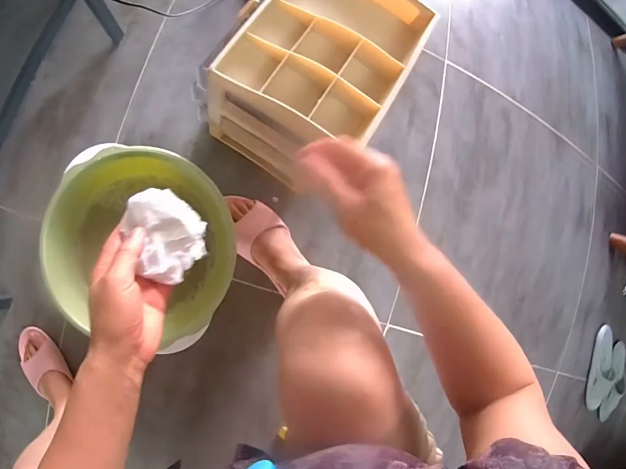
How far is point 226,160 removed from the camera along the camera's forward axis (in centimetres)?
70.7

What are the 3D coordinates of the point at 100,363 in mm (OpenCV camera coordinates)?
(-151, 94, 245)

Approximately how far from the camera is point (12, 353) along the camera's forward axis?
57.8 cm

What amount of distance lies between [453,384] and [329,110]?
0.33 meters

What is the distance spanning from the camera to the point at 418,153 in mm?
781

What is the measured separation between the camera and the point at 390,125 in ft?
2.53

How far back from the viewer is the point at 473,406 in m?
0.31

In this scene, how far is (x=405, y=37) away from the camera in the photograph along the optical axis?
51.1cm

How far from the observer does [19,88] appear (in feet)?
1.37

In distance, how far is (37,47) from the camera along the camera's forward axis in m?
0.41

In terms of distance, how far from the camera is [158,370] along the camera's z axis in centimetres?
66.0

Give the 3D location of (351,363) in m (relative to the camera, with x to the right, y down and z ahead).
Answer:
(0.032, 0.099, 0.297)

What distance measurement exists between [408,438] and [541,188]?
777mm

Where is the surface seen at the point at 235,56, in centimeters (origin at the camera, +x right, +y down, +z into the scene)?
(-8.4, -21.5, 43.5)
